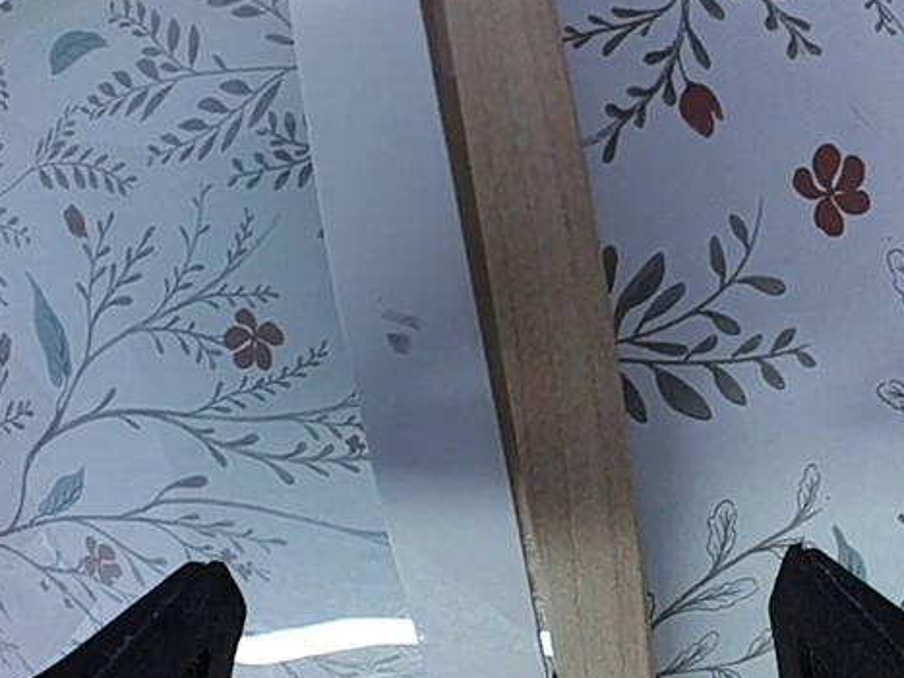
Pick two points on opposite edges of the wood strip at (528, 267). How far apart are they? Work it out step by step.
Actual size ≈ 2.0 cm
Endpoints: (475, 277), (599, 255)
Size in pixels = √((599 - 475)² + (277 - 255)²) = 126 px
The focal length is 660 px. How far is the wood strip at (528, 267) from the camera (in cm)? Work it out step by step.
Depth = focal length · actual size / size in pixels = 660 · 2.0 / 126 = 10.5 cm
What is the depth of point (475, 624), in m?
0.13
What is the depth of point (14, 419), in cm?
15.7
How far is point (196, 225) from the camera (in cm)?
14.3
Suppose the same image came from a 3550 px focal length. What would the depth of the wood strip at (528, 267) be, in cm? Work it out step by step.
Depth = focal length · actual size / size in pixels = 3550 · 2.0 / 126 = 56.3 cm
